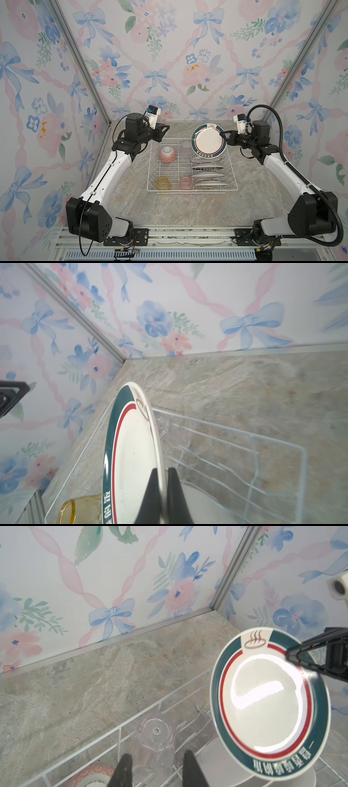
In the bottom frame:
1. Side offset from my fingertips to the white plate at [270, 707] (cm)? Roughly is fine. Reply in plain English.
The off-center distance of the white plate at [270, 707] from the gripper centerline is 17 centimeters right.
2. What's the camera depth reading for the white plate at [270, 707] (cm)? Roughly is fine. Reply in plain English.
The z-distance from the camera to the white plate at [270, 707] is 28 centimeters.
